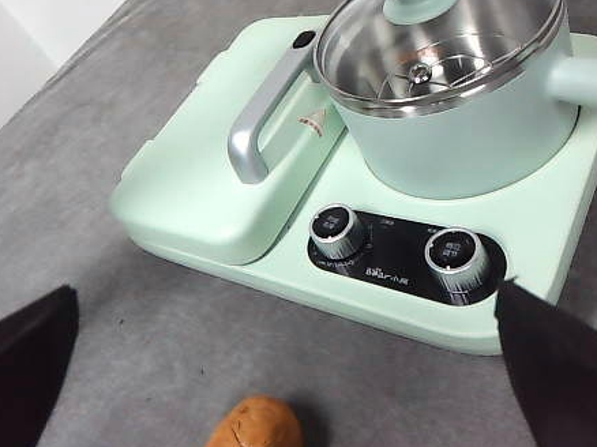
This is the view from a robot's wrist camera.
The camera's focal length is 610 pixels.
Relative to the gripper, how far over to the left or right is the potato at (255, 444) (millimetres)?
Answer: 18 mm left.
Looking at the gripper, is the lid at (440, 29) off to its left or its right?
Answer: Right.
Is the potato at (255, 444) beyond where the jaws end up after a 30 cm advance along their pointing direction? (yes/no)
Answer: No.
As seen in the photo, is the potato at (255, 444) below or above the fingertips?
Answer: Below.
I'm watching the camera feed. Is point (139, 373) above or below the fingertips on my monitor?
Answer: Below.
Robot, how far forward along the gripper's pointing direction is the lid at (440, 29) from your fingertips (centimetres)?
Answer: Around 28.7 cm.
